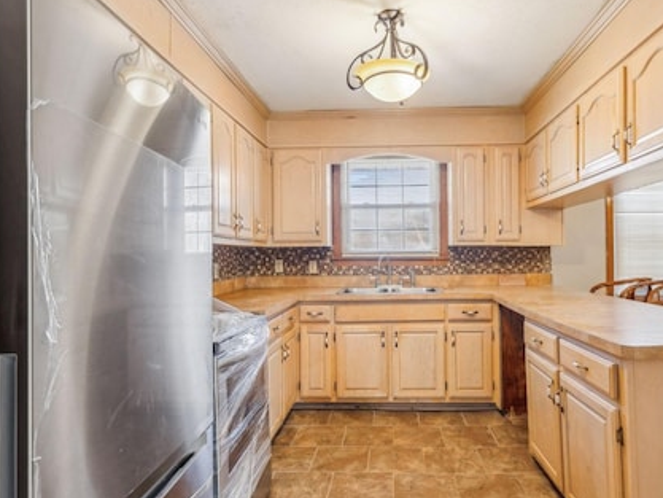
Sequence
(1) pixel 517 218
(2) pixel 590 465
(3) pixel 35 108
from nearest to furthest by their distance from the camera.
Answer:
1. (3) pixel 35 108
2. (2) pixel 590 465
3. (1) pixel 517 218

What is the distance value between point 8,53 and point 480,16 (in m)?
2.11

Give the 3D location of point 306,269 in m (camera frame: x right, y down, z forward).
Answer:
(-0.20, 0.19, 3.97)

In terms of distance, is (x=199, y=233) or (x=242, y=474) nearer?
(x=199, y=233)

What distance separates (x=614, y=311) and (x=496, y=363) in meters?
1.18

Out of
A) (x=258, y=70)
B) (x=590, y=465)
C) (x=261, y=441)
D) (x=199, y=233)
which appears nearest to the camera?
(x=199, y=233)

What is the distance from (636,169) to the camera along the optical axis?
6.42 ft

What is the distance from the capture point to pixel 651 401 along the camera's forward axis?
1.33 metres

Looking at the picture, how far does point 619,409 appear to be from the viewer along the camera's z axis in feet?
4.57

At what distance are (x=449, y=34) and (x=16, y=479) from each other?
251 cm

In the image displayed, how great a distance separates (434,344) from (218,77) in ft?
7.56

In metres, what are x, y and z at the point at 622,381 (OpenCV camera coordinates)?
(0.98, 0.44, 1.38)

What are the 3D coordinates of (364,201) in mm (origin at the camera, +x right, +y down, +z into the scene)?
(327, -430, 4018)

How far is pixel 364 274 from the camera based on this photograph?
12.8ft

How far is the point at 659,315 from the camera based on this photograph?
6.09ft

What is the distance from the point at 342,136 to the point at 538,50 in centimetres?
161

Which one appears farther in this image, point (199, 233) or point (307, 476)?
point (307, 476)

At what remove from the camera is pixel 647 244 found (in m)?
3.57

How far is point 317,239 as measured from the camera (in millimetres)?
3670

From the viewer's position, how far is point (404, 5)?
210 centimetres

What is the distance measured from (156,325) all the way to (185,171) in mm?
412

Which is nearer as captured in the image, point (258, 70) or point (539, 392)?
point (539, 392)

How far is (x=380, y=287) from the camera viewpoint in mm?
3800
